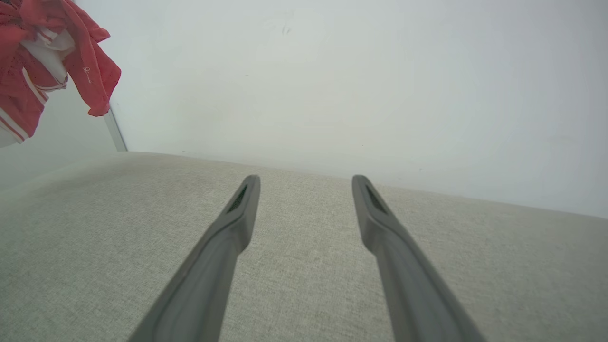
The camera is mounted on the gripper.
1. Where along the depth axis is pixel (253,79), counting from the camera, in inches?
22.3
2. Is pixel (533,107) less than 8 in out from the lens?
no
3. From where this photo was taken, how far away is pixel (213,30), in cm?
55.1
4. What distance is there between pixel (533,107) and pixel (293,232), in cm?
49.2
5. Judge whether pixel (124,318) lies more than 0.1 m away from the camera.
yes
